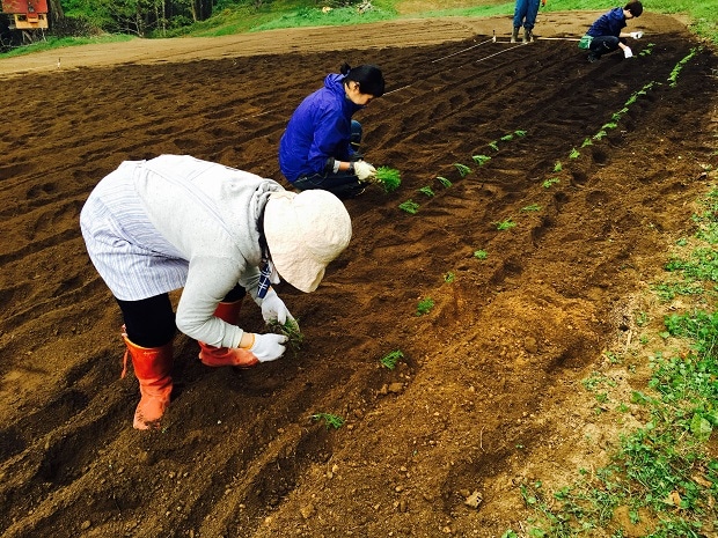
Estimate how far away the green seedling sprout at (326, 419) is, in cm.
282.8
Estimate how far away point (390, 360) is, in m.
3.17
